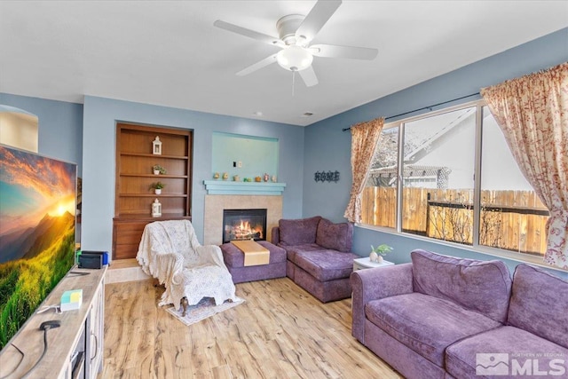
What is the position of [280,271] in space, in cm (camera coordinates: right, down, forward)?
(-6, 124, 402)

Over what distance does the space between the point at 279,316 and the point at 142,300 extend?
1.68 m

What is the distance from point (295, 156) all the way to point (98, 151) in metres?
3.34

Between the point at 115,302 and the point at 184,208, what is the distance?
1.99 m

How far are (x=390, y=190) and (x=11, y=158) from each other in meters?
3.58

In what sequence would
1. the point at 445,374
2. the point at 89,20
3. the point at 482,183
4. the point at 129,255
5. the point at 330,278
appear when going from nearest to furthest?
the point at 445,374 → the point at 89,20 → the point at 482,183 → the point at 330,278 → the point at 129,255

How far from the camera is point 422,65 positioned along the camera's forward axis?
2648 mm

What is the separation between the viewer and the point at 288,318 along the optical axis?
2855mm

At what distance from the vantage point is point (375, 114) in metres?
3.72

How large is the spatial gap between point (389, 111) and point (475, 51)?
3.97 ft

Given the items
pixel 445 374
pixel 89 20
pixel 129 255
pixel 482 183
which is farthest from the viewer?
pixel 129 255

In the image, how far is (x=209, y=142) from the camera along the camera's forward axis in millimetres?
4582

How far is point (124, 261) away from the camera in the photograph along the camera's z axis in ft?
13.3

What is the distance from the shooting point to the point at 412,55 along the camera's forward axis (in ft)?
8.05

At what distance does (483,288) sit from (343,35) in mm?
2278

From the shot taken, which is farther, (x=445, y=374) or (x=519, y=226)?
(x=519, y=226)

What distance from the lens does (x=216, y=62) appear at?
2.68 m

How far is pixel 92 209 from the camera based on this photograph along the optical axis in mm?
3844

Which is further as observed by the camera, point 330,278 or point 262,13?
point 330,278

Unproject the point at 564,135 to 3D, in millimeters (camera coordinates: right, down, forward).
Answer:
(2051, -397, 1941)

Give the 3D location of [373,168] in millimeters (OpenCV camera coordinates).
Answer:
(1297, -310, 3855)

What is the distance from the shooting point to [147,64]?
2740 mm

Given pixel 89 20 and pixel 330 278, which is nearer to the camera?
pixel 89 20
